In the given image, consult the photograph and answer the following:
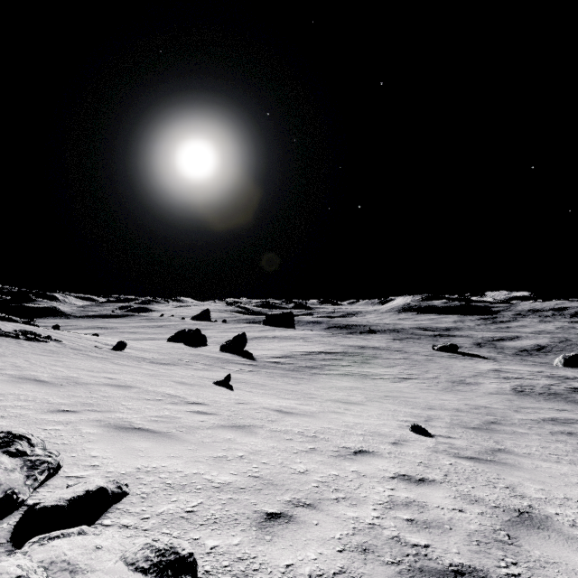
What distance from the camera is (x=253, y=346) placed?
3816cm

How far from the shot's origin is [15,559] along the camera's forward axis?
1.30 m

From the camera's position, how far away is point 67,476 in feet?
8.23

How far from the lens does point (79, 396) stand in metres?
5.81

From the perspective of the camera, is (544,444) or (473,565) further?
(544,444)

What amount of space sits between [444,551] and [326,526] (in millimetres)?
942

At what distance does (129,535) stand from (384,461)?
376 centimetres

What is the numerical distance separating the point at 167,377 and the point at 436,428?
29.2 ft

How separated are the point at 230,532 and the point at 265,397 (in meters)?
8.03

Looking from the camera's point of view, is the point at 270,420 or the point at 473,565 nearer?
the point at 473,565

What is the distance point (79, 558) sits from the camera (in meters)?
1.38

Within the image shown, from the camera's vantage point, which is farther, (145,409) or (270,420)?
(270,420)

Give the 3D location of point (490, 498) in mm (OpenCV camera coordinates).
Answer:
(2479, 2578, 3549)

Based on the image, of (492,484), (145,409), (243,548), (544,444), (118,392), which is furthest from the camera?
(544,444)

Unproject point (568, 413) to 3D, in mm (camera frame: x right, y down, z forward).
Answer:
(12256, 5445, 12672)

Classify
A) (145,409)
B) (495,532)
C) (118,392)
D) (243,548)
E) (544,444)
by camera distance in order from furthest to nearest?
(544,444) → (118,392) → (145,409) → (495,532) → (243,548)

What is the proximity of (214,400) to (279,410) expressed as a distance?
1784 mm

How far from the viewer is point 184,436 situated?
4262 millimetres

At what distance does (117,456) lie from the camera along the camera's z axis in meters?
3.12

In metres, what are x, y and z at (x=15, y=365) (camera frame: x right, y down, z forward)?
(-7.32, 2.04, 7.74)

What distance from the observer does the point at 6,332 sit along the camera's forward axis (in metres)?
13.5

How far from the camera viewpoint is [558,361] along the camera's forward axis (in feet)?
138

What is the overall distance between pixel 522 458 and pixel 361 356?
25158mm
